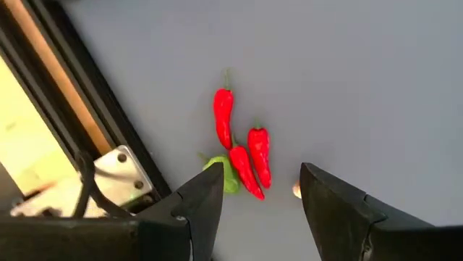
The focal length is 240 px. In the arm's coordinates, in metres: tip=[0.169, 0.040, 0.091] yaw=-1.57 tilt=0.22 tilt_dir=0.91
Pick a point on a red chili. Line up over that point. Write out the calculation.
Red chili: at (257, 135)
Spot straight below the gripper: (266, 128)
Offset right in the picture: about -0.007 m
Offset up in the picture: about -0.005 m
Picture right, in the arm's axes = (cos(yaw), sin(yaw)) = (cos(-1.57), sin(-1.57)) = (0.001, -1.000)
Picture up, in the arm's axes = (-sin(yaw), cos(yaw)) = (1.000, 0.001)
Move = offset right * picture right + offset up * picture up = -0.007 * (0.001, -1.000) + (-0.005) * (1.000, 0.001) = (-0.005, 0.007) m
Target = tip + move = (0.169, 0.040) + (-0.005, 0.007) = (0.164, 0.047) m
Distance to move = sqrt((-0.005)^2 + 0.007^2) = 0.009 m
Lined up already (within 0.02 m)? 0.009 < 0.02, so yes
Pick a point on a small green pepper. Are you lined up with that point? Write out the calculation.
Small green pepper: at (230, 176)
Spot straight below the gripper: (266, 128)
Offset right in the picture: about -0.033 m
Offset up in the picture: about -0.047 m
Picture right, in the arm's axes = (cos(yaw), sin(yaw)) = (cos(-1.57), sin(-1.57)) = (0.001, -1.000)
Picture up, in the arm's axes = (-sin(yaw), cos(yaw)) = (1.000, 0.001)
Move = offset right * picture right + offset up * picture up = -0.033 * (0.001, -1.000) + (-0.047) * (1.000, 0.001) = (-0.047, 0.033) m
Target = tip + move = (0.169, 0.040) + (-0.047, 0.033) = (0.122, 0.073) m
Distance to move = sqrt((-0.047)^2 + 0.033^2) = 0.057 m
Lined up (within 0.02 m)? 0.057 >= 0.02, so no
